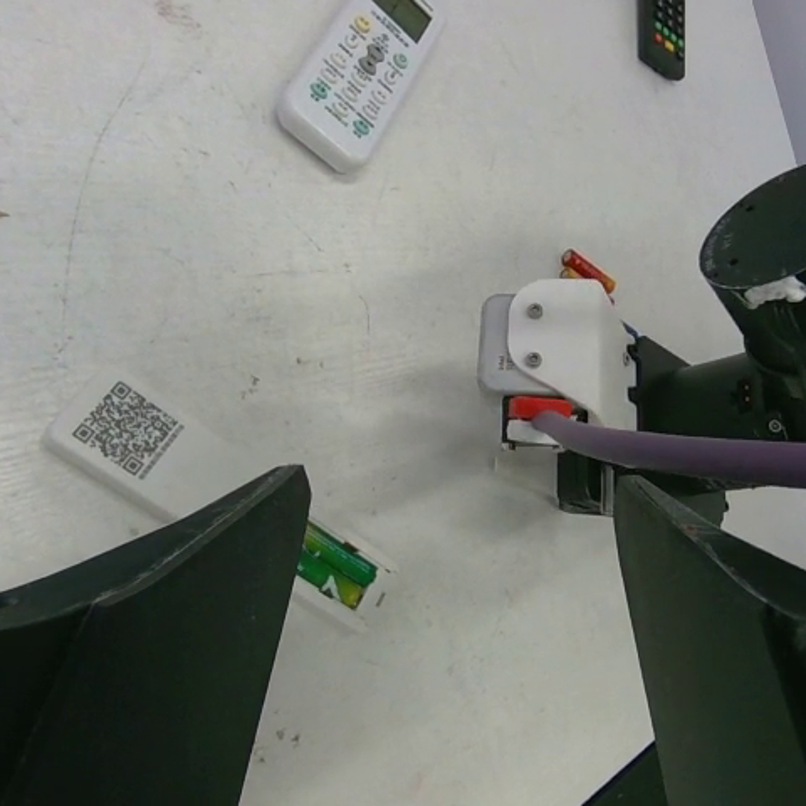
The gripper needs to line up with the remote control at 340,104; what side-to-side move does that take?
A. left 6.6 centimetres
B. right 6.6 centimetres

A

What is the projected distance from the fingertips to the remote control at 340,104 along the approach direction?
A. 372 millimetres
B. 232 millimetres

B

